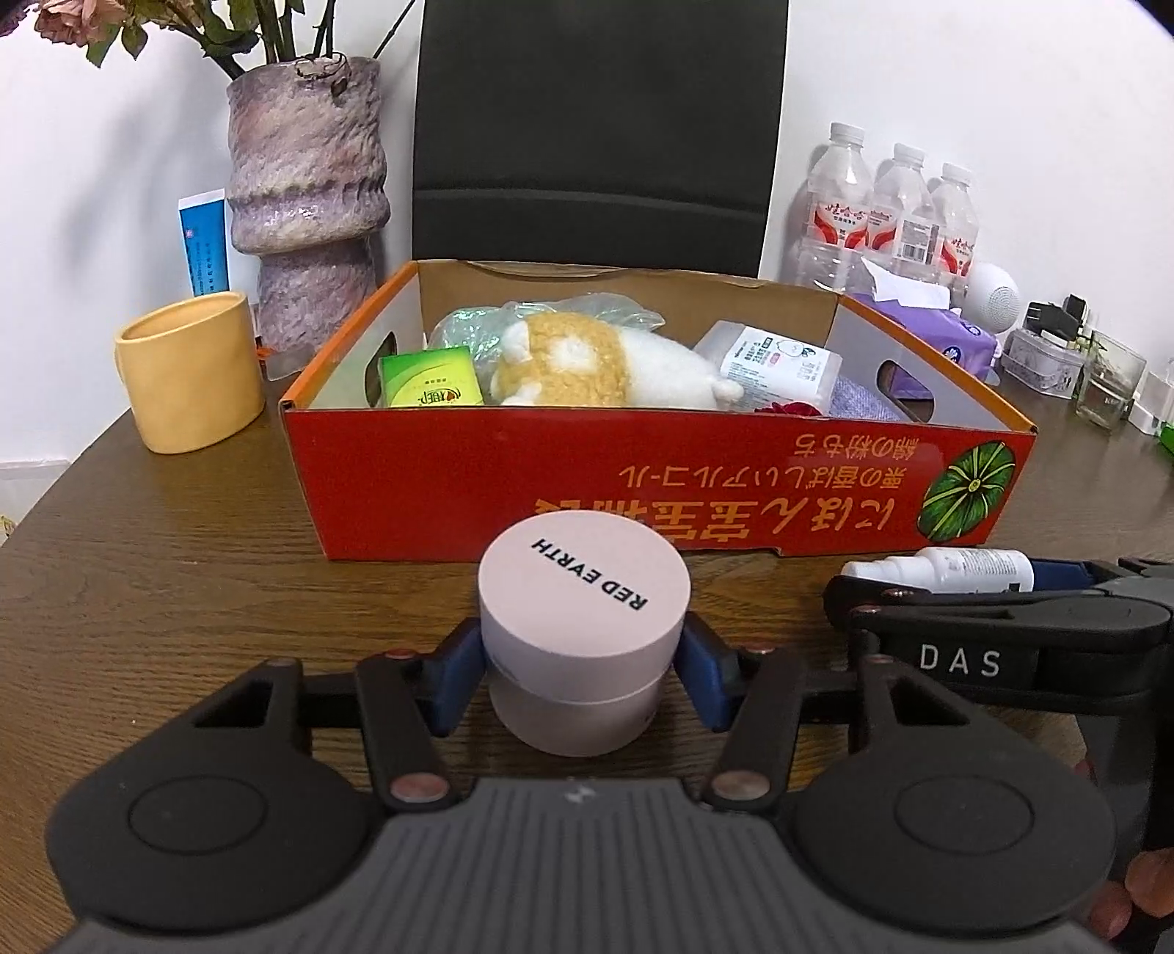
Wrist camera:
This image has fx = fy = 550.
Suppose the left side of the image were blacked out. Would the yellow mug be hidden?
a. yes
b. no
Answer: a
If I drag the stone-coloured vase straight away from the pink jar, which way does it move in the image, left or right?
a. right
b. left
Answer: b
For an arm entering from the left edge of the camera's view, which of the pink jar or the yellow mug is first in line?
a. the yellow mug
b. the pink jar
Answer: a
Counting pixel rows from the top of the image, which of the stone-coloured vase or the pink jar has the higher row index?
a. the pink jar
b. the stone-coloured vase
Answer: a
